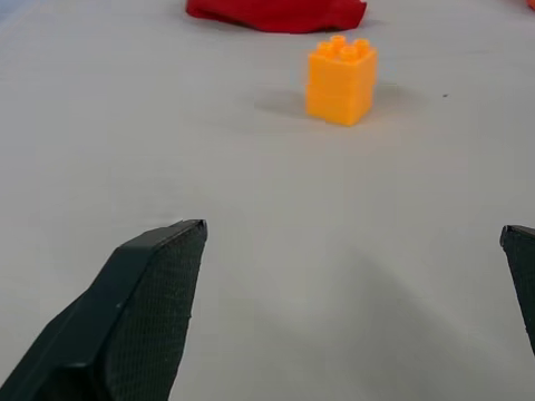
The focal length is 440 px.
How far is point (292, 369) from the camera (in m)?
0.121
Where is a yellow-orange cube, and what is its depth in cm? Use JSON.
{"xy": [341, 67], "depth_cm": 24.3}
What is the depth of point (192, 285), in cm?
9.2
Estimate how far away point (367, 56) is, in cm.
25.3
